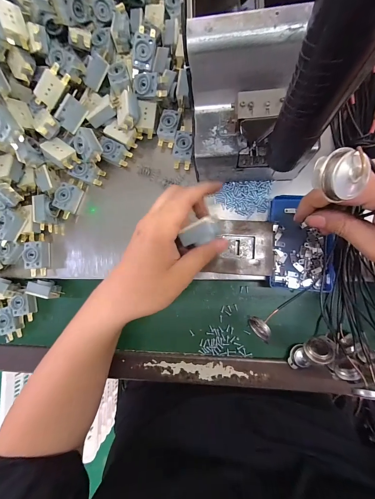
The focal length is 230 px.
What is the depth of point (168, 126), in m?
0.310
